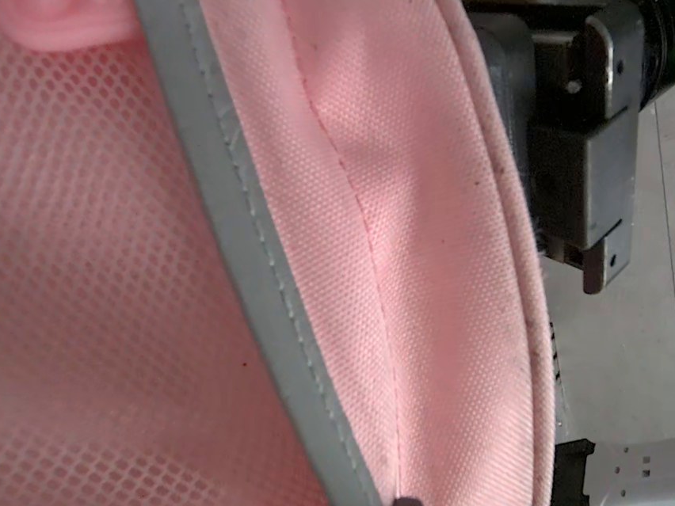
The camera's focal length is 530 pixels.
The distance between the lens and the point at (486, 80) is 9.3 centimeters.
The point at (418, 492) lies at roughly 9.9 centimeters from the camera.
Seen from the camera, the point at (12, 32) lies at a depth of 7.8 centimeters.
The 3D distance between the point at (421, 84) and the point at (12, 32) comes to 6.4 centimeters.
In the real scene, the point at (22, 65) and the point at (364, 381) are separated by 7.1 centimeters, point to point.
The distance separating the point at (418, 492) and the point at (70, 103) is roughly 8.5 centimeters.
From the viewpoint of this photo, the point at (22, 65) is 8.2 centimeters away.
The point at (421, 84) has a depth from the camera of 9.7 centimeters.
